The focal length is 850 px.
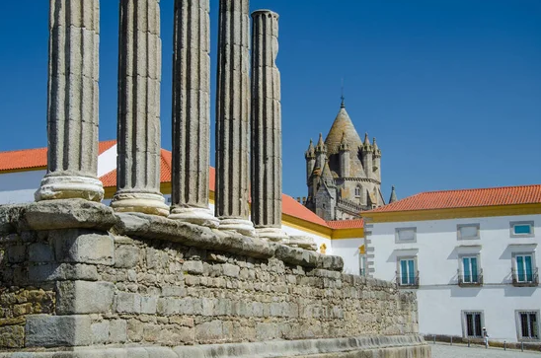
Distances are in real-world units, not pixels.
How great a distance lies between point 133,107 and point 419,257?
110 feet

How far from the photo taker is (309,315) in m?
14.9

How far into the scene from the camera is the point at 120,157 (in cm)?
1105

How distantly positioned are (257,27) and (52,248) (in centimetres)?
825

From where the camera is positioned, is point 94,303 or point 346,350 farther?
point 346,350

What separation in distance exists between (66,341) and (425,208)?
36.0 metres

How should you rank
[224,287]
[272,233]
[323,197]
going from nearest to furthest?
1. [224,287]
2. [272,233]
3. [323,197]

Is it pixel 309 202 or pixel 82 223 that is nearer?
pixel 82 223

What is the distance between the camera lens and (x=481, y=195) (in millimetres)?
43442

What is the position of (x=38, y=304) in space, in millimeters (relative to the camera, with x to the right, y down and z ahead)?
(-2376, 1281, 8740)

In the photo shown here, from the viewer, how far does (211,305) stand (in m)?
11.4

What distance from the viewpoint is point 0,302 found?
8.99 metres

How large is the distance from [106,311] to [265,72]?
25.5 ft

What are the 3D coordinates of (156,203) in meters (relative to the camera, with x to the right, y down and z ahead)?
(-1.46, 0.32, 10.92)

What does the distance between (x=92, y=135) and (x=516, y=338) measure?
3394 centimetres

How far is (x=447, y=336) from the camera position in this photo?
40598 millimetres

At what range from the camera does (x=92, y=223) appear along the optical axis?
29.0 ft

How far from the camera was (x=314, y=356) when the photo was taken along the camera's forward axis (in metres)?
14.3

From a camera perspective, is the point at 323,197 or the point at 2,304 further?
the point at 323,197

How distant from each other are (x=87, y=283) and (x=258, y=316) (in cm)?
452

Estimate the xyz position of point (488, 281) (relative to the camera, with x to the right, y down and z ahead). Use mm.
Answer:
(10523, 4963, 41336)

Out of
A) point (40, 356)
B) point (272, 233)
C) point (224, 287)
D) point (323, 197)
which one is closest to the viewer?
point (40, 356)

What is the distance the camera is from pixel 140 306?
9765mm
